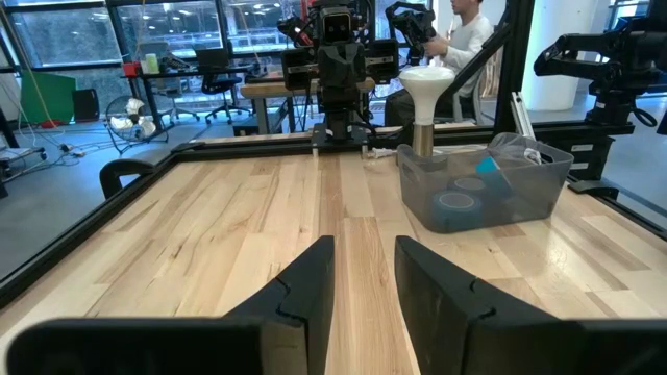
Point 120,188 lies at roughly 0.6 m from the camera.
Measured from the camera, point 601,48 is 0.7 m away.
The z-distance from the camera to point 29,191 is 3.0 m.
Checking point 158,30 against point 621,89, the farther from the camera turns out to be point 158,30.
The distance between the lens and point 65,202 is 2.7 m.
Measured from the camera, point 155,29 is 4.0 m away.
